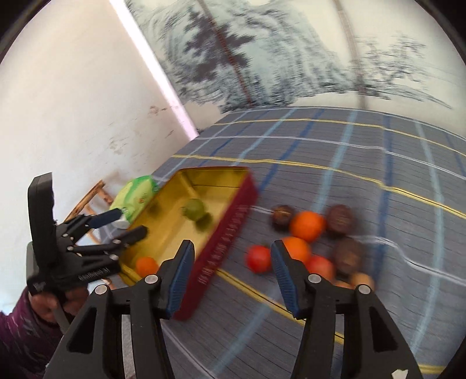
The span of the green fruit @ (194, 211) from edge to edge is 3.6 cm.
